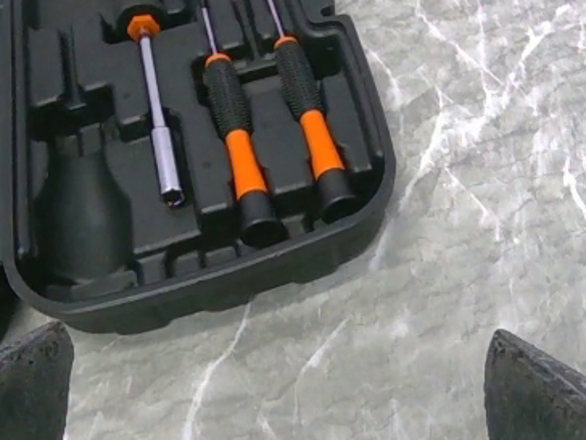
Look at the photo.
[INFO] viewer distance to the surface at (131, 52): 30.9 cm
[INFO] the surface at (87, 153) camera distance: 29.9 cm
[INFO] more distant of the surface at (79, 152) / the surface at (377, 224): the surface at (79, 152)
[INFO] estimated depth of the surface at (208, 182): 26.1 cm
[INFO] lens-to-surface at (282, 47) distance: 29.6 cm
